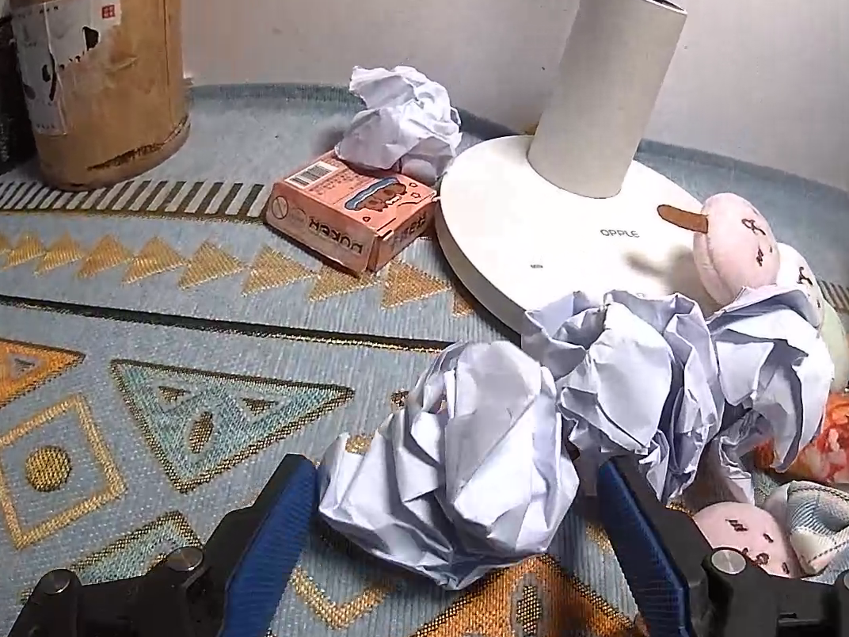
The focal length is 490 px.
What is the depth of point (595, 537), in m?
0.13
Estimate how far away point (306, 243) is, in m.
0.18
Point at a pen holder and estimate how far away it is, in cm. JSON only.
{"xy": [103, 66], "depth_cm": 15.1}
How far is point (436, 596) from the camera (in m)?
0.11
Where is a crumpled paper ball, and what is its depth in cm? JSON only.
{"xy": [451, 479], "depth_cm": 9.7}
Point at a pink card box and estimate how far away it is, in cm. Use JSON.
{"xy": [347, 209], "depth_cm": 17.5}
